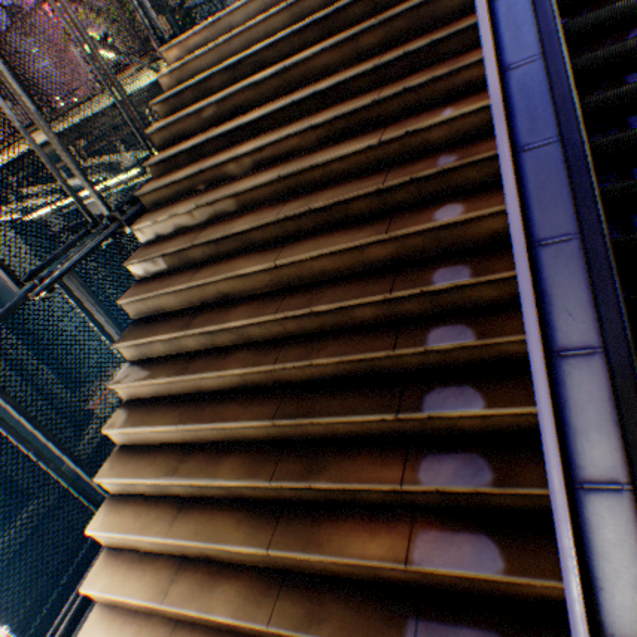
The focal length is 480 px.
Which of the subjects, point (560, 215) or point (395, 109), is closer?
point (560, 215)

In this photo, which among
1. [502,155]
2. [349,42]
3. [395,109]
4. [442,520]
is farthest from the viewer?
[349,42]

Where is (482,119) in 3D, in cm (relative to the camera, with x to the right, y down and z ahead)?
(123, -149, 342)

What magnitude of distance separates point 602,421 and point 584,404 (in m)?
0.09

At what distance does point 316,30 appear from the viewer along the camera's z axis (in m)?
4.64

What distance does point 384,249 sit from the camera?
11.8 ft

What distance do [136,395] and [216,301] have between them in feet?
4.19

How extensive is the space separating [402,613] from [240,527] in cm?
131

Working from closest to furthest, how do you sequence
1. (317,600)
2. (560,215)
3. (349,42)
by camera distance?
(560,215) → (317,600) → (349,42)

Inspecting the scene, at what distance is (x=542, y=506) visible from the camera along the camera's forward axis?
9.08 ft

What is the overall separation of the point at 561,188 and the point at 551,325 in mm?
709

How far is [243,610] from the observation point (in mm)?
3500

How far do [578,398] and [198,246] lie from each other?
361 centimetres

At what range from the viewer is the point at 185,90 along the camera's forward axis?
18.1 feet

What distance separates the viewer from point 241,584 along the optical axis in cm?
366

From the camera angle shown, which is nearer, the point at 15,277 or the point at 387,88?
the point at 387,88

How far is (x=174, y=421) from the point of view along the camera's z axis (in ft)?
14.0

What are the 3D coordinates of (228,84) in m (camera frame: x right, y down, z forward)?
(-1.03, -2.71, 5.31)

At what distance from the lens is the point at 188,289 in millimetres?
4583

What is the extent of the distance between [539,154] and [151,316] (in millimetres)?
4002

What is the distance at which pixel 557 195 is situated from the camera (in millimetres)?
2344

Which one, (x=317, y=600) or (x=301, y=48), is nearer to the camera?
(x=317, y=600)

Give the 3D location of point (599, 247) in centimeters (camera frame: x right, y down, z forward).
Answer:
(128, -33, 213)
